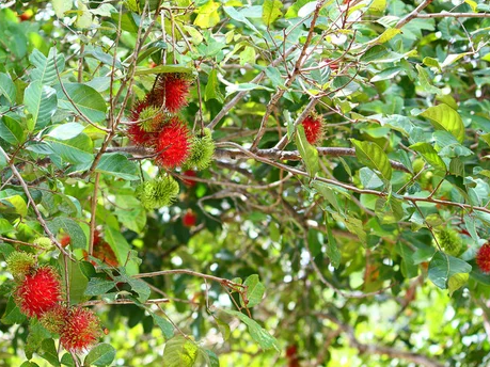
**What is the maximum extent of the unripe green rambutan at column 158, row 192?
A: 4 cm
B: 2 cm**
A

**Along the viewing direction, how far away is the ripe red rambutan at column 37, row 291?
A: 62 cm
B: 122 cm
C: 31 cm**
B

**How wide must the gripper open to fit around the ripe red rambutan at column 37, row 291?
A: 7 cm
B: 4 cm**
B

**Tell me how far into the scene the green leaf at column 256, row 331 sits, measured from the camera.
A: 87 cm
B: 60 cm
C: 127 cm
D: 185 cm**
C

